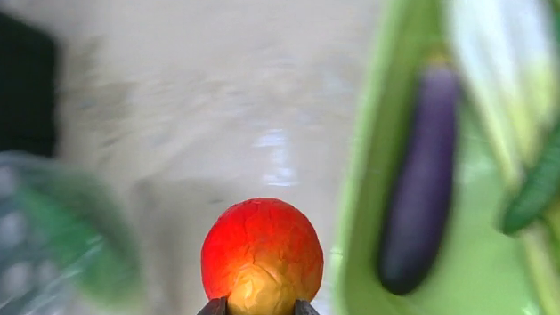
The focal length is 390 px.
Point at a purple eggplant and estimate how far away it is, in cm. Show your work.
Pixel: (417, 216)
Edge pixels: (397, 294), (453, 70)
Size in pixels = √((453 − 397)² + (294 − 70)²) = 231 px
True size ≈ 17.1 cm
Depth = focal length × true size / size in pixels = 390 × 17.1 / 231 = 28.9 cm
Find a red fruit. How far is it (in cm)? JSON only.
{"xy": [262, 254], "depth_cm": 14.1}
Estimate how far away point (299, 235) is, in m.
0.152
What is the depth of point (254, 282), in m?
0.135
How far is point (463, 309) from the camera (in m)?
0.302
